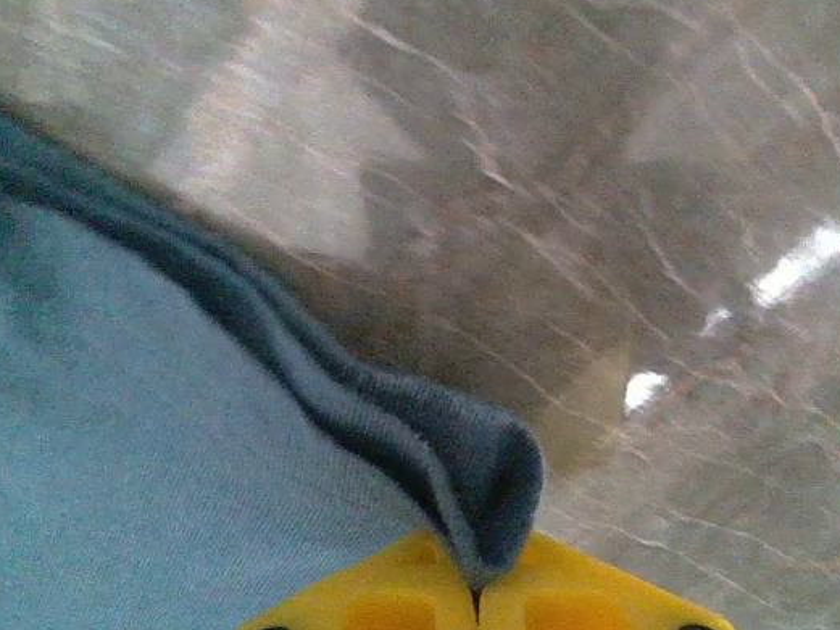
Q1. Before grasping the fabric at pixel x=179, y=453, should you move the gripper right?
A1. No

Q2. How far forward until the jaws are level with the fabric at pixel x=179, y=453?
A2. About 0.2 in

